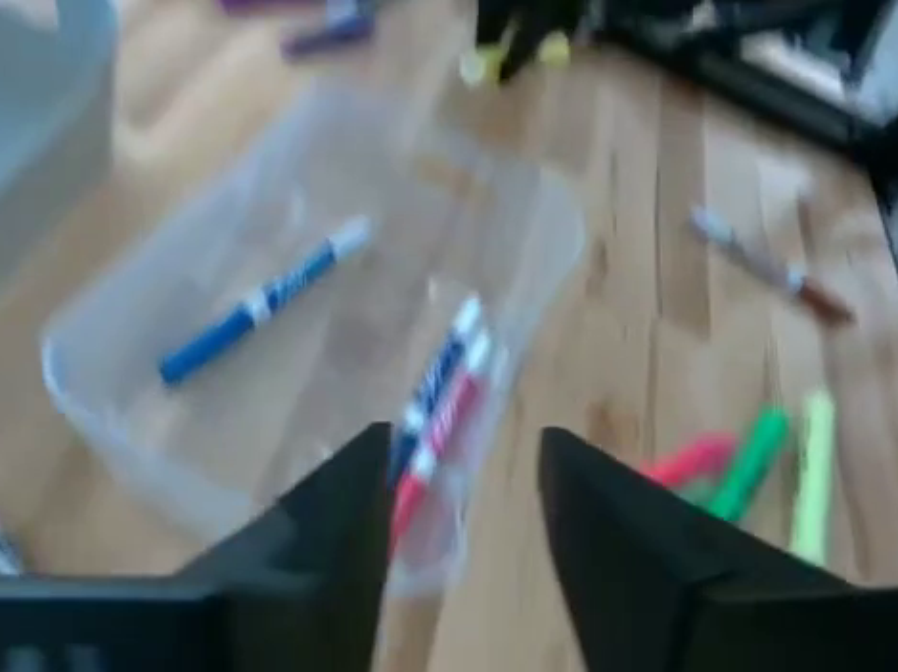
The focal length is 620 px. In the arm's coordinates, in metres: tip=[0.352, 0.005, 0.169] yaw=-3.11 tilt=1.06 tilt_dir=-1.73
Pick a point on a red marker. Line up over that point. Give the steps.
Red marker: at (422, 481)
Going straight down, the gripper lands at: (313, 664)
Offset right in the image ≈ 0.036 m
Offset up in the image ≈ 0.071 m
Image right, in the arm's axes = (cos(yaw), sin(yaw)) = (cos(-3.11), sin(-3.11)) = (-1.000, -0.032)
Image up, in the arm's axes = (-sin(yaw), cos(yaw)) = (0.032, -1.000)
Move = offset right × image right + offset up × image up = 0.036 × (-1.000, -0.032) + 0.071 × (0.032, -1.000) = (-0.034, -0.072) m
Goal = tip + move = (0.352, 0.005) + (-0.034, -0.072) = (0.318, -0.067) m
Length of the move = √((-0.034)² + (-0.072)²) = 0.080 m
Lined up before the move (within 0.02 m)? 0.080 ≥ 0.02, so no
